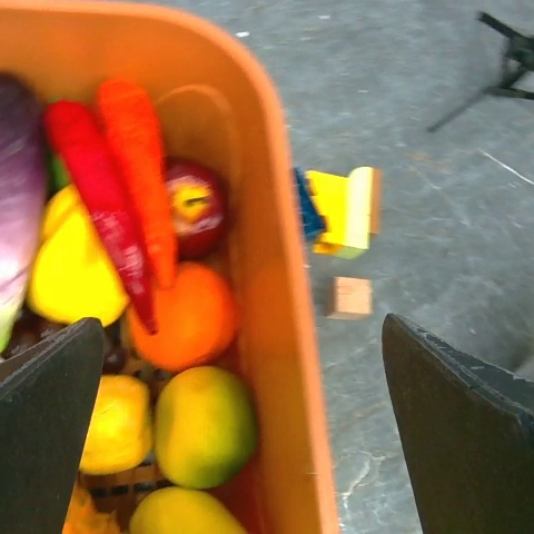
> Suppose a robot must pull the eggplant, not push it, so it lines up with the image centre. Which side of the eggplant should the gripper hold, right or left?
right
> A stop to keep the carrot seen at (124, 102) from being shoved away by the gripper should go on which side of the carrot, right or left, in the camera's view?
left
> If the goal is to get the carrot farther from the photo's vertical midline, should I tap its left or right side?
right
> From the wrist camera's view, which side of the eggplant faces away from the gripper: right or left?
left
